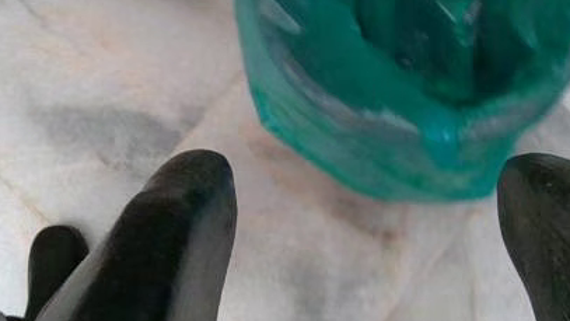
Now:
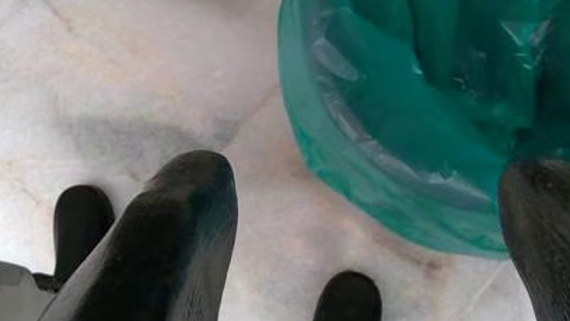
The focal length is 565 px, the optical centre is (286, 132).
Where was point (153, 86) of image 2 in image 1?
[123, 76]
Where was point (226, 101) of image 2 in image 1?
[192, 89]
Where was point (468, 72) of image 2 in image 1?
[413, 53]
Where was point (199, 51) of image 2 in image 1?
[167, 43]
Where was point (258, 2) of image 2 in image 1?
out of view
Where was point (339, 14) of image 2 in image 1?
out of view
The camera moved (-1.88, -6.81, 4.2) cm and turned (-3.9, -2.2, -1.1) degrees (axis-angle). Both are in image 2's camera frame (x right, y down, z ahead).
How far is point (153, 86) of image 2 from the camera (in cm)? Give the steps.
In image 1: (123, 76)
Lens distortion: small
Without the rotation = (123, 76) rotated by (3.9, 2.2, 1.1) degrees = (146, 35)
Shift in y = 35 − 86 = -51 px
Pixels from centre = 35 − 132 = -97 px
Depth = (focal length × move down − pixels from centre × move ahead) ÷ shift = (565 × (-6.81) − (-97) × 4.2) ÷ (-51) = (-3847.65 − (-407.4)) ÷ (-51) = -3440.25 ÷ (-51) = 67.5 cm
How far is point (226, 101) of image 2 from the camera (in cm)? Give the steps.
In image 1: (192, 89)
Lens distortion: small
Without the rotation = (192, 89) rotated by (3.9, 2.2, 1.1) degrees = (215, 49)
Shift in y = 49 − 101 = -52 px
Pixels from centre = 49 − 132 = -83 px
Depth = (focal length × move down − pixels from centre × move ahead) ÷ shift = (565 × (-6.81) − (-83) × 4.2) ÷ (-52) = (-3847.65 − (-348.6)) ÷ (-52) = -3499.05 ÷ (-52) = 67.3 cm
